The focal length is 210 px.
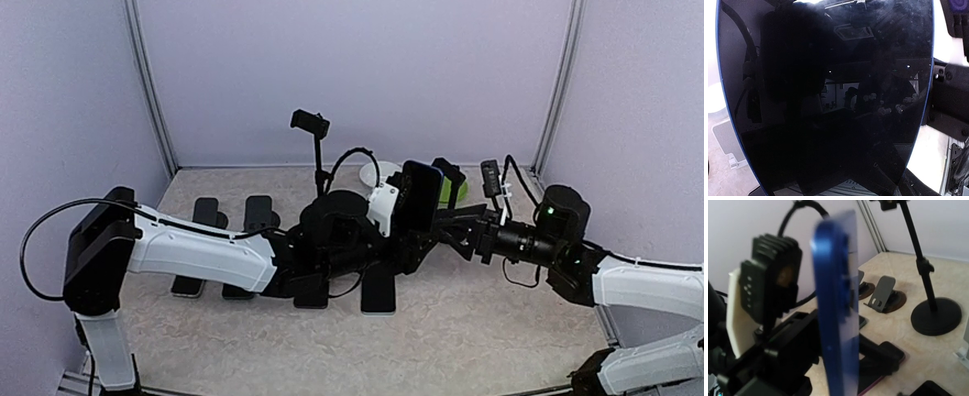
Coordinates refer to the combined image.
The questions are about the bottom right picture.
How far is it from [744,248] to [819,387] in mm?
554

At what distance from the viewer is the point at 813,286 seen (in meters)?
0.86

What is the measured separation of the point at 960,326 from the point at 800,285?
2.024 ft

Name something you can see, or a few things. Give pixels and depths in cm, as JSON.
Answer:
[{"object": "black round-based pole stand", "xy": [935, 316], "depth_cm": 41.1}, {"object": "upright blue slab phone", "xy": [835, 310], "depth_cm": 7.1}]

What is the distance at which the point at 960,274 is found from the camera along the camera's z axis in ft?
1.70

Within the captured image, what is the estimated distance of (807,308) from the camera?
77.9 centimetres

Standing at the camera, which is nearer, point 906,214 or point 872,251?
point 906,214

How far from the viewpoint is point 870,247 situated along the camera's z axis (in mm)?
937

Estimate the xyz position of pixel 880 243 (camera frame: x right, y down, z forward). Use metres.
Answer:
(0.200, -0.250, 0.926)

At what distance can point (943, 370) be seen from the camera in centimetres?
32.6

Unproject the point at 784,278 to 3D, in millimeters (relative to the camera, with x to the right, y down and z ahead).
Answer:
(-32, -12, 125)

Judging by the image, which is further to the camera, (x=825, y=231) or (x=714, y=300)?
(x=714, y=300)

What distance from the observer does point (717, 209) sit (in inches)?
24.87

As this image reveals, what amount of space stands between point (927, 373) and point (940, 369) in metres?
0.02

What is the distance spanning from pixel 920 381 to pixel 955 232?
45.6 centimetres

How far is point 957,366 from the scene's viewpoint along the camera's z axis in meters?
0.32

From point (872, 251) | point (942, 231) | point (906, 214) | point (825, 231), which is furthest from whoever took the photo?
point (872, 251)

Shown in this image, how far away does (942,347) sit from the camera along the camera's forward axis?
36.7 cm
